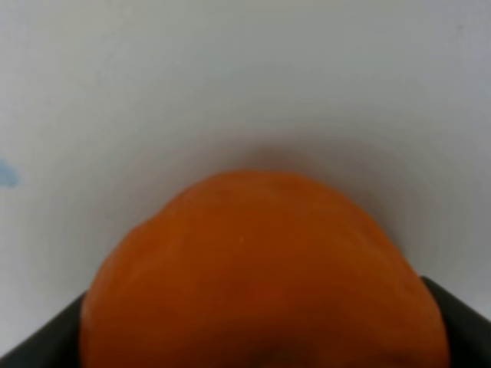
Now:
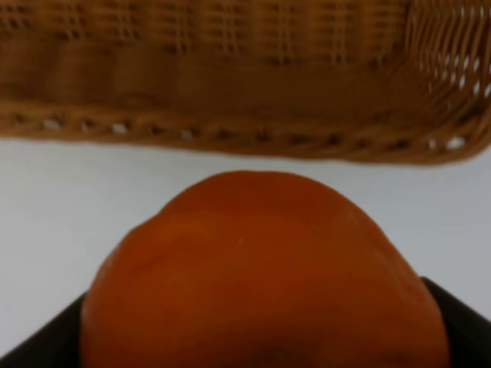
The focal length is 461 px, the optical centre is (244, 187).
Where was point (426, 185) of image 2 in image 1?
out of view
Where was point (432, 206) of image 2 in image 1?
out of view
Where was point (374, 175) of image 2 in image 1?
out of view
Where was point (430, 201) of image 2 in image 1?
out of view
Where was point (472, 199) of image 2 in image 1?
out of view
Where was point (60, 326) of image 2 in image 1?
on the gripper
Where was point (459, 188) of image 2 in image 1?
out of view
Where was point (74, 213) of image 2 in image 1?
out of view
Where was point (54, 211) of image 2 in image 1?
out of view
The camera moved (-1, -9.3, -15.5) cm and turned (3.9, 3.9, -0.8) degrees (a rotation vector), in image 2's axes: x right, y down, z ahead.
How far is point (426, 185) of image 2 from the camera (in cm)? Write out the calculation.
Match in image 1: out of view, so can't triangulate
Depth by eye ≈ 27.0 cm
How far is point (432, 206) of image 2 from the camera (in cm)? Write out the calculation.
Match in image 1: out of view, so can't triangulate
Depth by eye ≈ 27.4 cm
